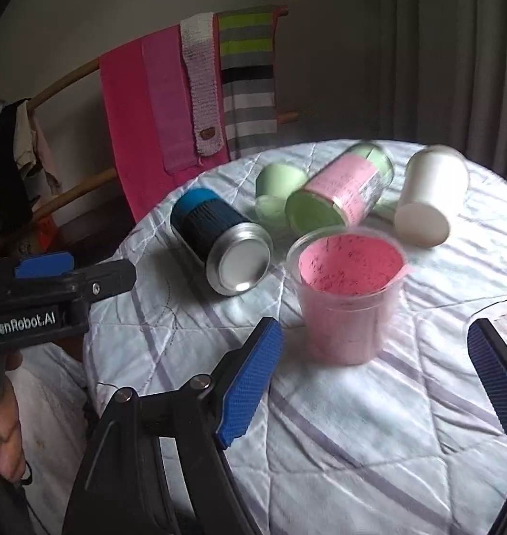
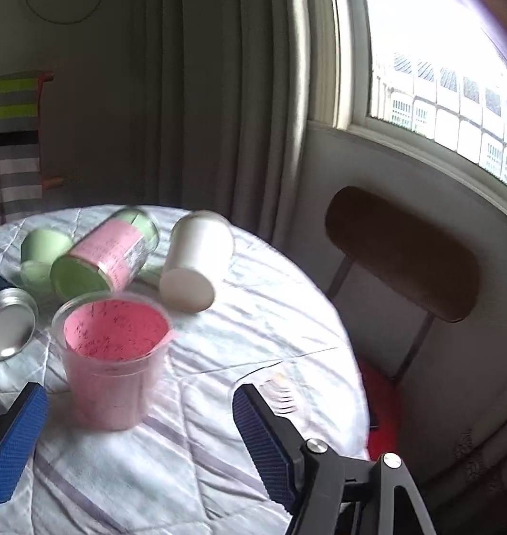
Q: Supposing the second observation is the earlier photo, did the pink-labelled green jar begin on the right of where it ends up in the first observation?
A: no
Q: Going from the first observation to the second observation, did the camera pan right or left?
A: right
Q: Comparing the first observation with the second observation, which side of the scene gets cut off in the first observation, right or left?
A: right
